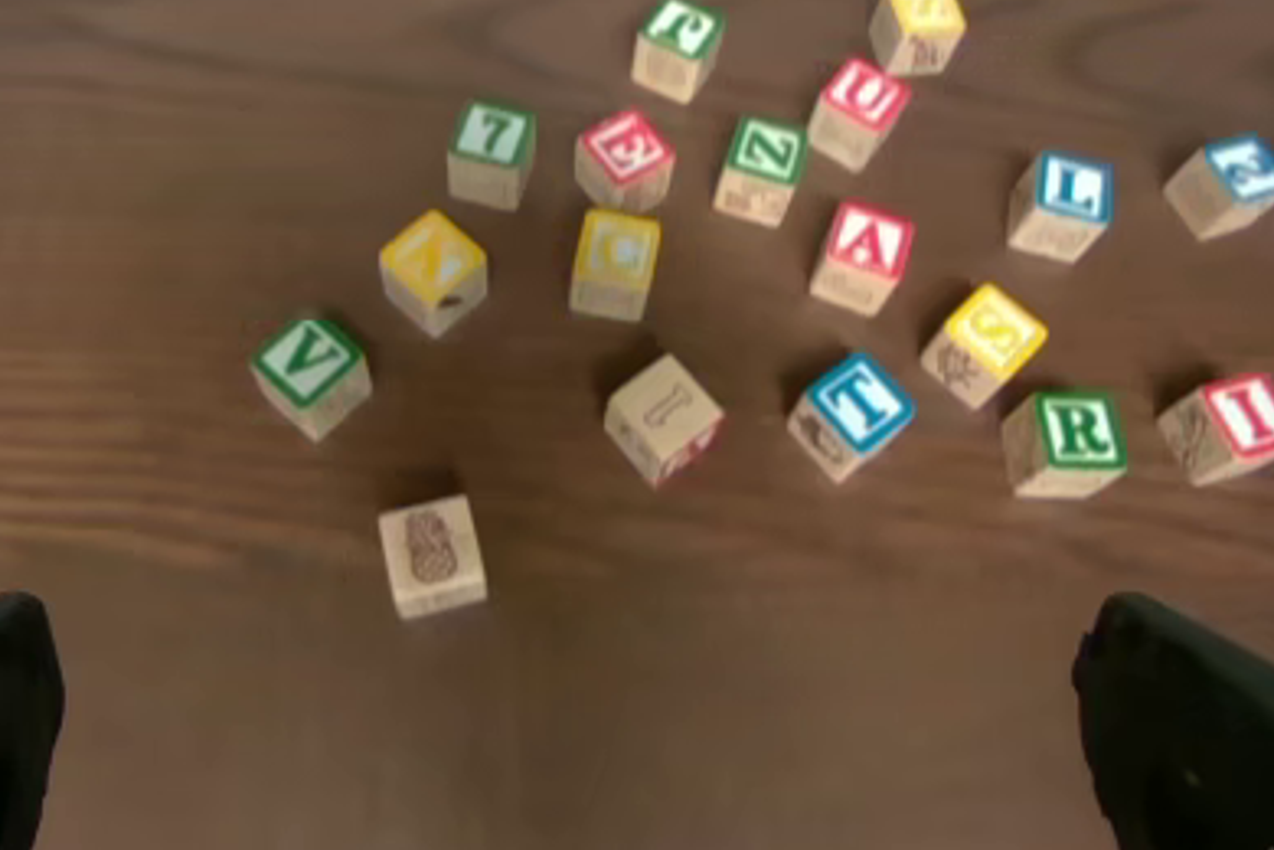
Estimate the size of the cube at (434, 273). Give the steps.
Actual span: about 4.0 cm
Endpoints: (397, 236), (471, 310)
Apparent span = sqrt((471 - 397)^2 + (310 - 236)^2) = 105 px
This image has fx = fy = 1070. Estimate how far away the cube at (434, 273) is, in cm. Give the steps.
Depth = focal length * actual span / apparent span = 1070 * 4.0 / 105 = 40.8 cm
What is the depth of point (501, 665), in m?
0.36
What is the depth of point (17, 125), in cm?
46.1
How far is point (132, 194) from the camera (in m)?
0.45
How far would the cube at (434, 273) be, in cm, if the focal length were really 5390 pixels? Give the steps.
Depth = focal length * actual span / apparent span = 5390 * 4.0 / 105 = 205.3 cm
